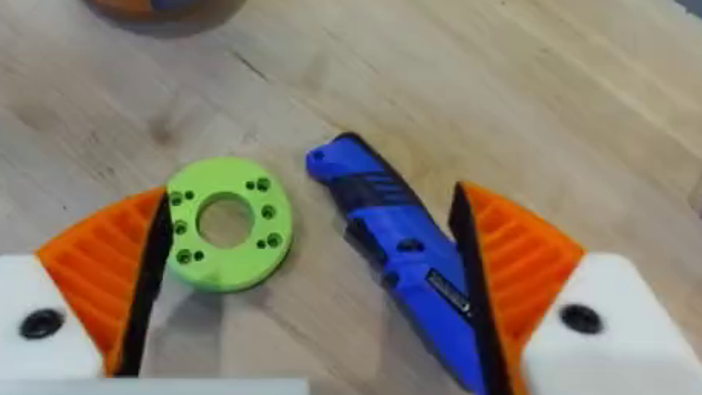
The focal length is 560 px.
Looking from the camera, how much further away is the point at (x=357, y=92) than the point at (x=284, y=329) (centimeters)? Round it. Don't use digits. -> Six centimetres
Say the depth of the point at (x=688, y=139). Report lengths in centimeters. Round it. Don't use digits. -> Forty-nine centimetres
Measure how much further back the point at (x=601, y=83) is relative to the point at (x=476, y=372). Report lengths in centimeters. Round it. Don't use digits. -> Fourteen centimetres
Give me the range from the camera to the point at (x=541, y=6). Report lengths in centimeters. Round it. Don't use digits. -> Forty-nine centimetres
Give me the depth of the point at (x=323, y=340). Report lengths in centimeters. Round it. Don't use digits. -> Thirty-seven centimetres
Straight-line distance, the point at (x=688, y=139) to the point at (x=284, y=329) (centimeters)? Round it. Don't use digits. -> Thirty-seven centimetres
